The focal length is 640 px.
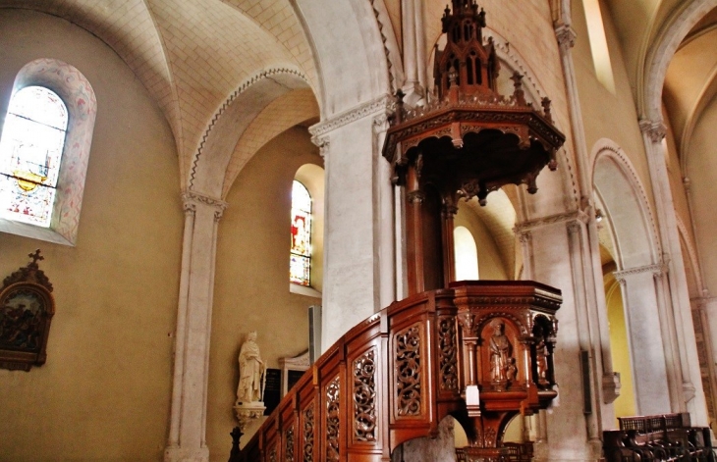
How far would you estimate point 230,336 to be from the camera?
1073cm

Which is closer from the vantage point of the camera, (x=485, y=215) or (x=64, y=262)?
(x=64, y=262)

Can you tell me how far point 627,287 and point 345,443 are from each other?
34.3 feet

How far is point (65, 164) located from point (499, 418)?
749cm

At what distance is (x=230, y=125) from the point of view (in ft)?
34.3

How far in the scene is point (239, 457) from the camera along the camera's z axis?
5.33 m

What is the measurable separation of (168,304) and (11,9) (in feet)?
15.3

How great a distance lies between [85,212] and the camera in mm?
9008

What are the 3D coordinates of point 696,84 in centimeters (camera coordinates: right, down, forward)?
(913, -395, 1716)

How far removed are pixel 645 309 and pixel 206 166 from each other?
9.05m

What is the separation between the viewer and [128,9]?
29.9 feet

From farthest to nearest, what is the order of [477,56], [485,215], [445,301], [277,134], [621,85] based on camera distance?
[485,215]
[621,85]
[277,134]
[477,56]
[445,301]

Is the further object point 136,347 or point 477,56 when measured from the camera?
point 136,347

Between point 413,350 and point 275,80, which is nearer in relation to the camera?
point 413,350

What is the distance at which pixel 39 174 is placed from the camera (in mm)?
9000

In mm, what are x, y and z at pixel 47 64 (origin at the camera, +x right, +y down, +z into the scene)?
(-4406, -2367, 9016)

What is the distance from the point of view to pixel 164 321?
970 cm

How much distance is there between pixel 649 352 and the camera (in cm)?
1252

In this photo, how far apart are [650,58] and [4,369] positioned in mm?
13912

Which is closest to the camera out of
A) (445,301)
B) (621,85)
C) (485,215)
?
(445,301)

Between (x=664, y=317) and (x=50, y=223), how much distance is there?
36.8 ft

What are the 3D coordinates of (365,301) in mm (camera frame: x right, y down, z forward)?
(66, 634, 5707)

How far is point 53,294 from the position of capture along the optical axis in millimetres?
8391
